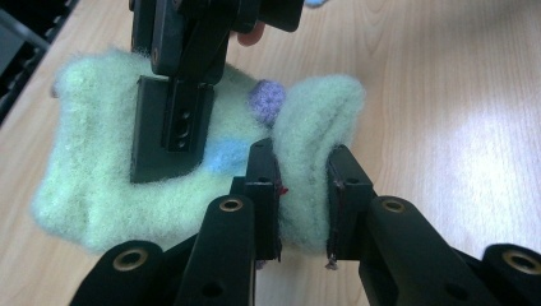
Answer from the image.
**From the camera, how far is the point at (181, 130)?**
around 8.7 centimetres

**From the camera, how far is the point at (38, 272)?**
around 24.9 centimetres

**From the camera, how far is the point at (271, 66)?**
around 25.6 centimetres

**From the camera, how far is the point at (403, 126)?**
around 19.3 centimetres

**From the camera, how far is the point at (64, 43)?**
around 41.7 centimetres

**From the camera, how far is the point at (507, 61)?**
around 18.8 centimetres

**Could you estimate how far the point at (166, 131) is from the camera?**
around 8.4 centimetres

